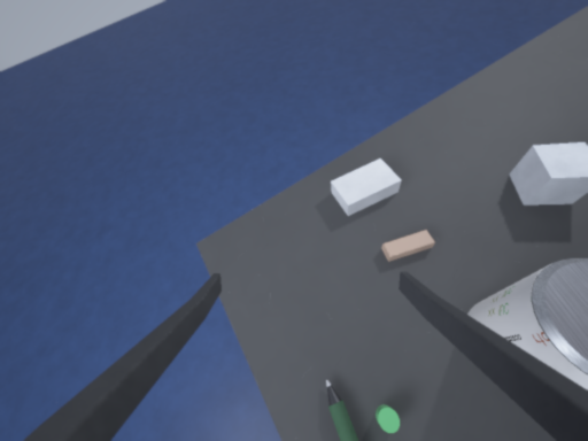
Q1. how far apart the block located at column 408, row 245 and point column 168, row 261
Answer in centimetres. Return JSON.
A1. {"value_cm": 106.6}

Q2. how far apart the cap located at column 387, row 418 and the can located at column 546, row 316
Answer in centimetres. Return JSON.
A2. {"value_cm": 13.7}

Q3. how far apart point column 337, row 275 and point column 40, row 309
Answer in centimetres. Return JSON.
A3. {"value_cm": 142.5}

